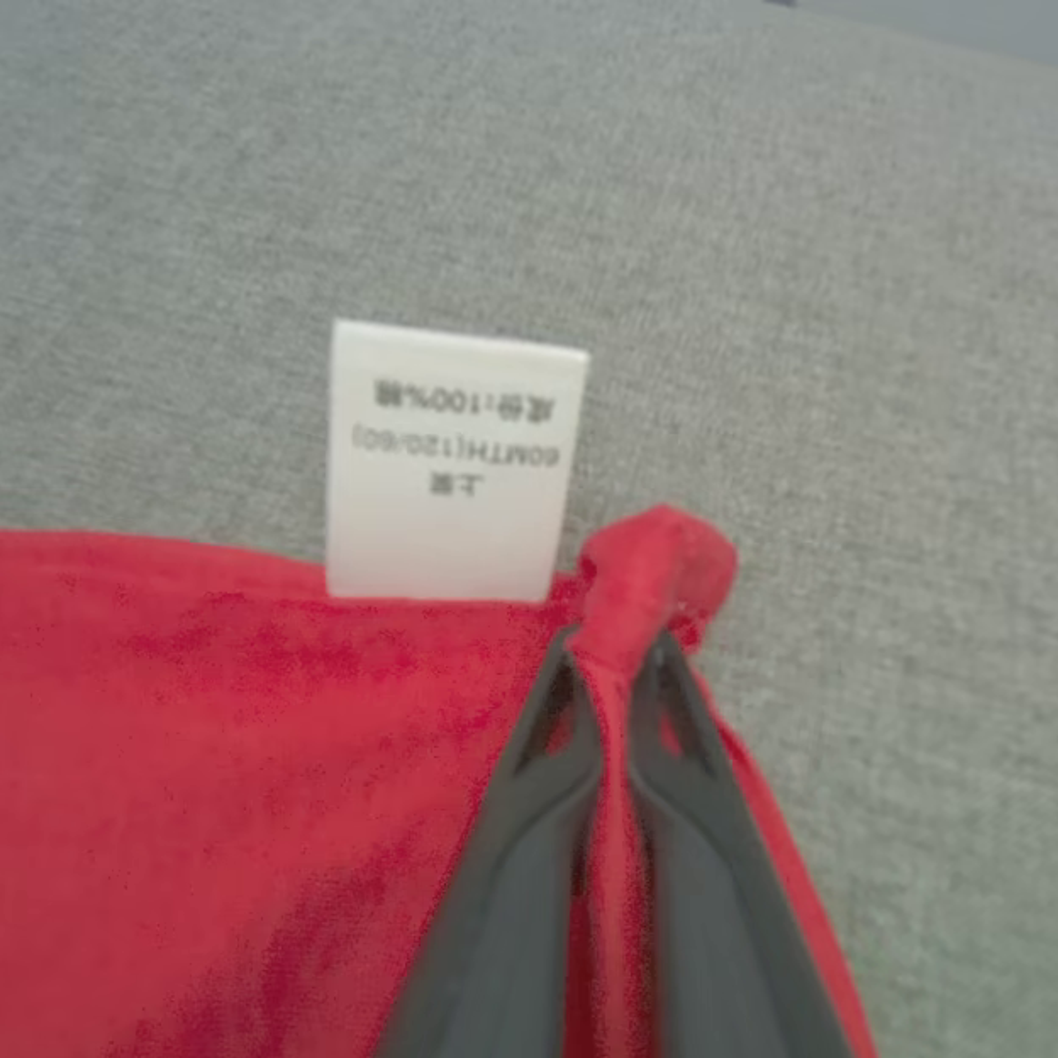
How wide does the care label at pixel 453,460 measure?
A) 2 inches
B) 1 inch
B
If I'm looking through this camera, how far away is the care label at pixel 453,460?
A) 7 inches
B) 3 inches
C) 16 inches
B
